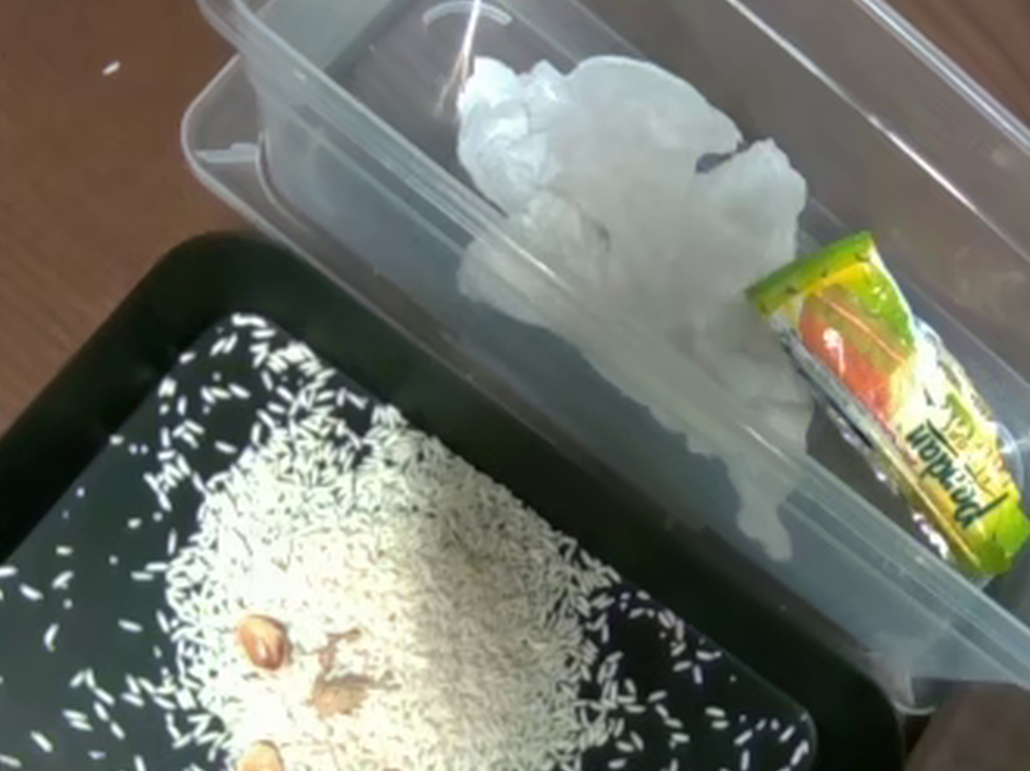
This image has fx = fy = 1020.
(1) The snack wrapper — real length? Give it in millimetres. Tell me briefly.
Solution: Along its longest axis, the snack wrapper measures 133 millimeters.
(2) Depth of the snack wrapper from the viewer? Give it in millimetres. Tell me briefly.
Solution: Relative to the camera, the snack wrapper sits at a depth of 361 millimeters.
